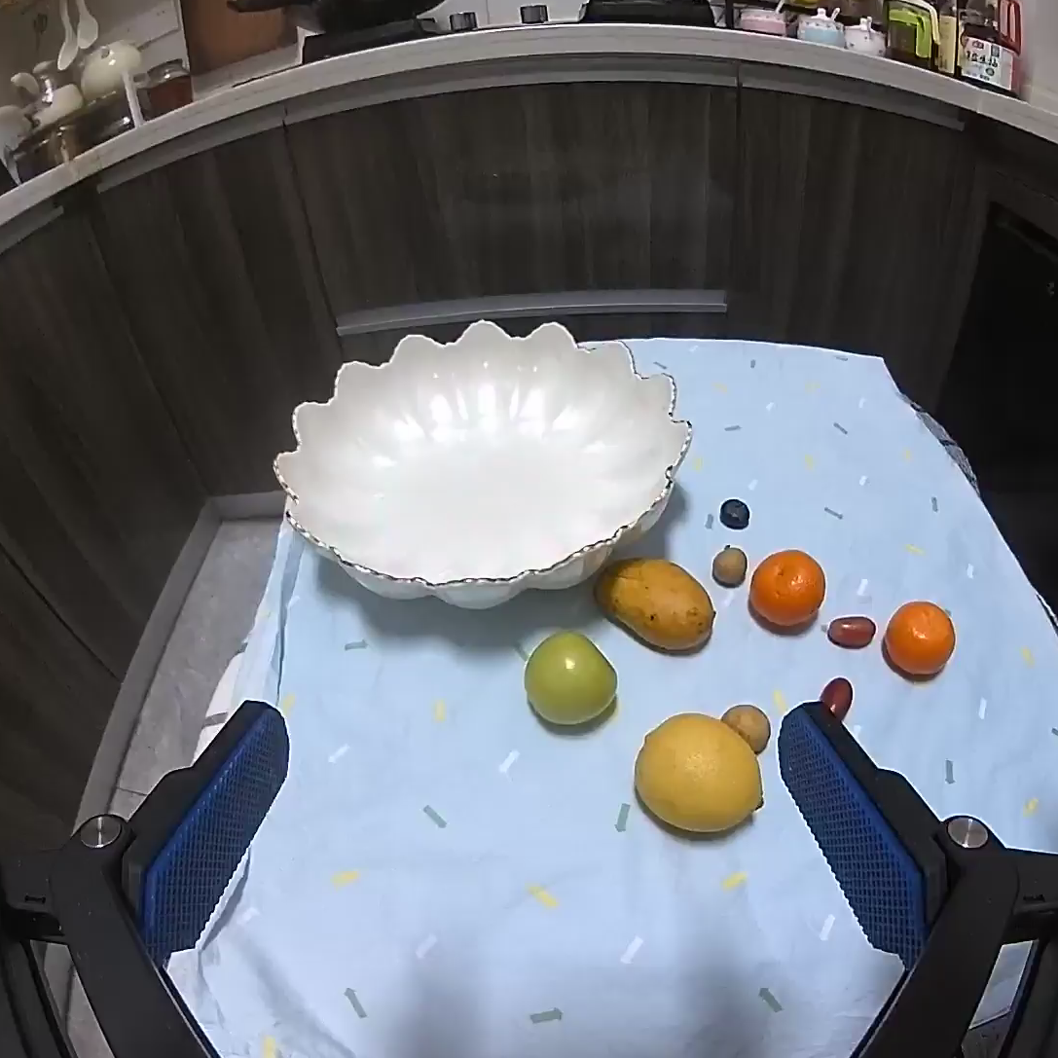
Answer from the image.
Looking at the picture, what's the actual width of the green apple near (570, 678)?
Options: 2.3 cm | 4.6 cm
4.6 cm
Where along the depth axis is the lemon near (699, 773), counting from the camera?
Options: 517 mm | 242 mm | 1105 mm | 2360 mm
242 mm
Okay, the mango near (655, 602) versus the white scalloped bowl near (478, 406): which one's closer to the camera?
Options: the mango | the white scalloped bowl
the mango
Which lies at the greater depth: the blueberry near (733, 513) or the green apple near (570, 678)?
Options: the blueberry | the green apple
the blueberry
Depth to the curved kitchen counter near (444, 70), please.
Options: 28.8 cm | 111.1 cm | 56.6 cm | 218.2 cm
56.6 cm
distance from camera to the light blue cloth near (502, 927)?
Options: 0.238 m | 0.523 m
0.238 m
